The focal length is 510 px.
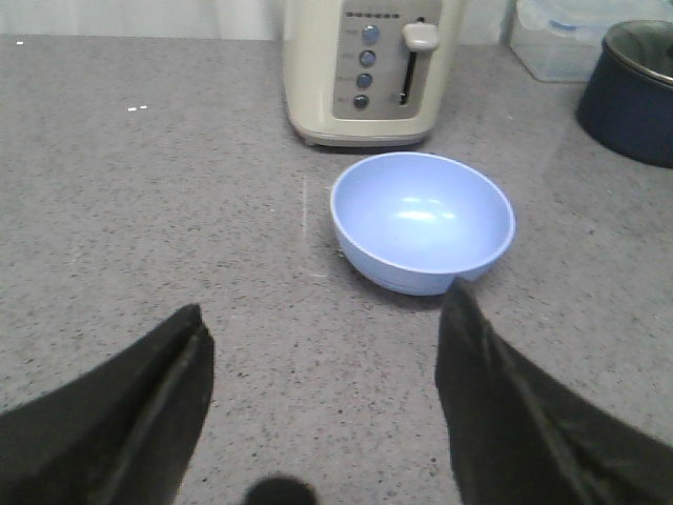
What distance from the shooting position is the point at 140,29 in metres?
0.673

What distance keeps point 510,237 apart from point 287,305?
0.164 meters

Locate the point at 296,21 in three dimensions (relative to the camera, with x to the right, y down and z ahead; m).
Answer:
(-0.036, -0.181, 0.451)

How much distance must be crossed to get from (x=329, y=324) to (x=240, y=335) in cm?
6.2

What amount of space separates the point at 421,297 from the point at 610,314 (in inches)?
5.52

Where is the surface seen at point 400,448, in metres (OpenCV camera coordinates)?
(0.037, 0.128, 0.302)

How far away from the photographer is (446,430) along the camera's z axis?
12.27 inches

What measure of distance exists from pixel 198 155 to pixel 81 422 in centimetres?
45.2

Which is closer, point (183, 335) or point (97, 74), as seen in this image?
point (183, 335)

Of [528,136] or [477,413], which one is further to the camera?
[528,136]

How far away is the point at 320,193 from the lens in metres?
0.469

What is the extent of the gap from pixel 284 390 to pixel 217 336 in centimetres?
6.2

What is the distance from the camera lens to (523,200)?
479 millimetres

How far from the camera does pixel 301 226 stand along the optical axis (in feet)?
1.428

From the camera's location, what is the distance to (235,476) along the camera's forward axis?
0.285 metres

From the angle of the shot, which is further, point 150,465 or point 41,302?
point 41,302

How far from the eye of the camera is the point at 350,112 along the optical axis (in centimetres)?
47.5

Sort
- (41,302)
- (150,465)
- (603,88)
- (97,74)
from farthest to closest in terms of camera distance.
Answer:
(97,74) → (603,88) → (41,302) → (150,465)

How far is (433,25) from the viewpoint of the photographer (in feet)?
1.395

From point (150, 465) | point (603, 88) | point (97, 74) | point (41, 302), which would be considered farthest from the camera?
point (97, 74)

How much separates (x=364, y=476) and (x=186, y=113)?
0.411 m

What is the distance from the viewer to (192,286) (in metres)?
0.380

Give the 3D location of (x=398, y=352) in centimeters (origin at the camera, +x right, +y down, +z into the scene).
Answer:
(4.1, 8.4, 34.9)
